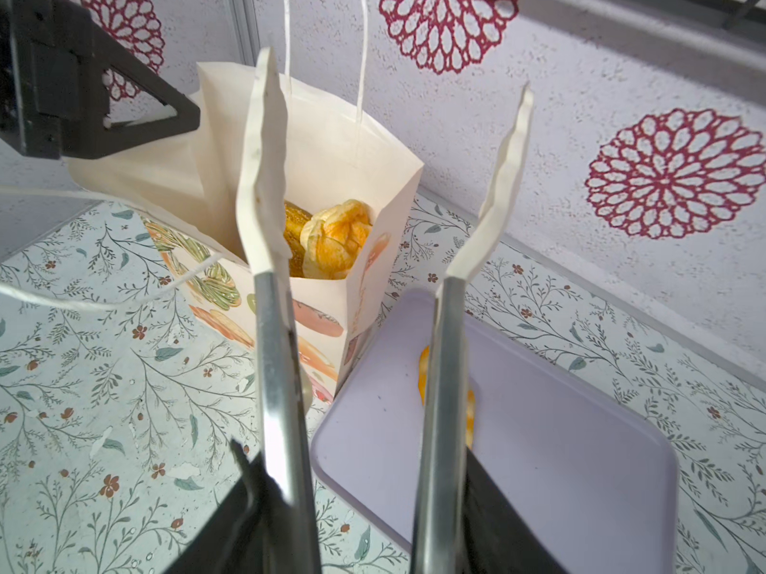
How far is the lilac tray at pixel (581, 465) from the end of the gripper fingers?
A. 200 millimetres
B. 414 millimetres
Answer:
B
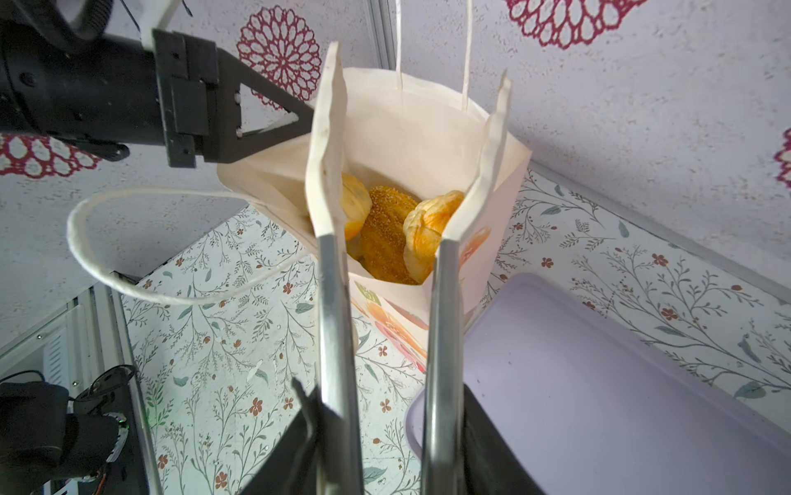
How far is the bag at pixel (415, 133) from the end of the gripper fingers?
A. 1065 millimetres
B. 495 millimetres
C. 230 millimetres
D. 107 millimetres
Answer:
C
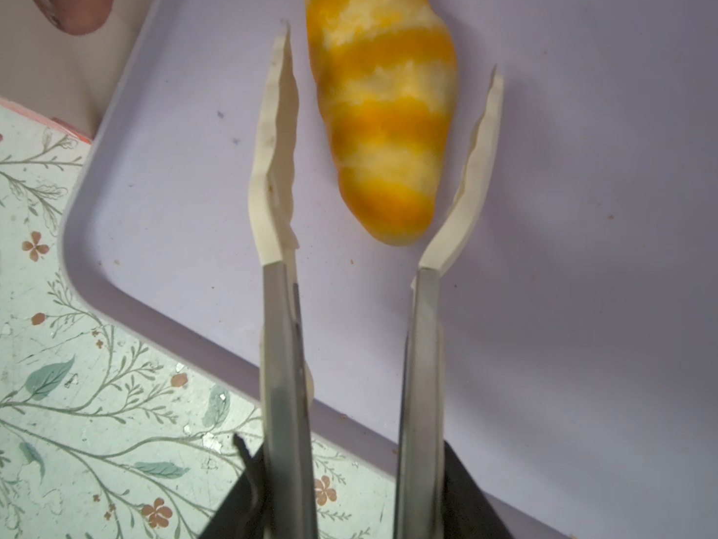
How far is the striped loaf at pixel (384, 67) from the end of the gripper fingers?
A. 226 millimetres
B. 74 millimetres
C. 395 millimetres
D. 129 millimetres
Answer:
D
